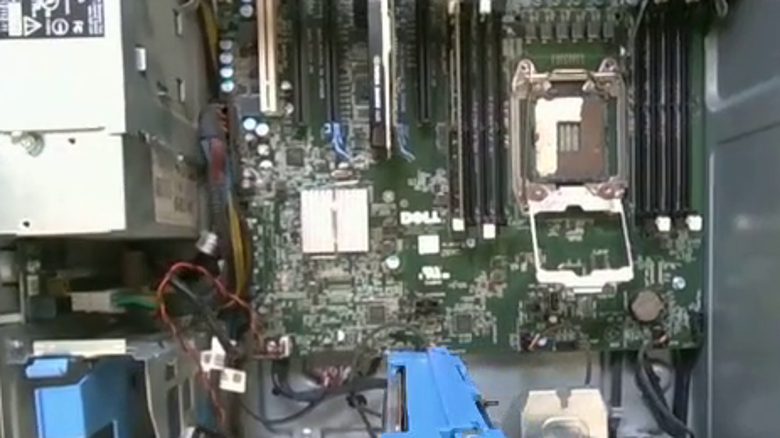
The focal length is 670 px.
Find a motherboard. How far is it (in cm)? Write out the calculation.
Pixel: (465, 100)
Endpoints: (240, 129), (702, 124)
Size in the image = sqrt((702 - 240)^2 + (129 - 124)^2) = 462 px
Actual size ≈ 30.8 cm
Distance = focal length * actual size / size in the image = 670 * 30.8 / 462 = 44.7 cm
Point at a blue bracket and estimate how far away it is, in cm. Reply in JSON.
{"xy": [80, 398], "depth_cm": 31.7}
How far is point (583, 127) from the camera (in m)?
0.441
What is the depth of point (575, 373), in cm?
47.0
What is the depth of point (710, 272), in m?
0.449
